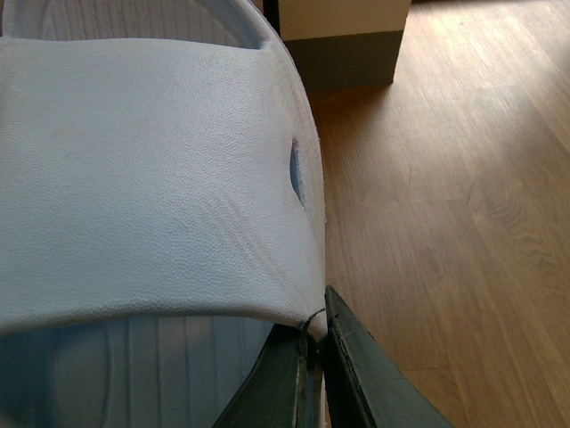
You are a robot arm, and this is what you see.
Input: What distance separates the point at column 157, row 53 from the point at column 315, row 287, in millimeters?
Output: 70 mm
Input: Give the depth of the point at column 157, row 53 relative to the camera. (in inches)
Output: 3.5 in
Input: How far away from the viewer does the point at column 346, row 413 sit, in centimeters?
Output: 6.9 cm
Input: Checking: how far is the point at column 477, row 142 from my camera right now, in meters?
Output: 0.694 m
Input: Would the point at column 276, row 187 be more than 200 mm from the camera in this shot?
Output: no
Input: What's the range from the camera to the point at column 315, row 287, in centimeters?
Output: 8.2 cm
